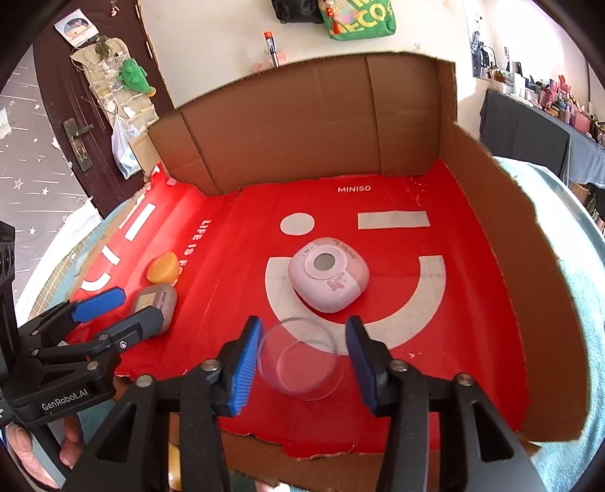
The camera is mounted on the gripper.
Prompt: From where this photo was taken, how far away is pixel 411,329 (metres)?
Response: 0.128

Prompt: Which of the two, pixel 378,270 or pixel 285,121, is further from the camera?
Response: pixel 285,121

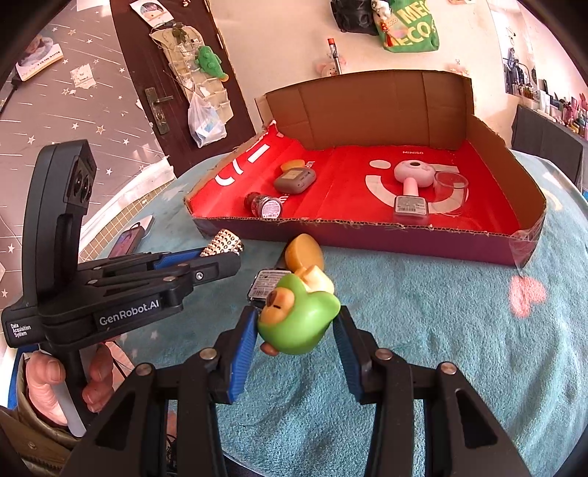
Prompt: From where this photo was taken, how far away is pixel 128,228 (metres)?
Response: 0.402

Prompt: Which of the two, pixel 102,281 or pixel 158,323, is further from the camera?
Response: pixel 158,323

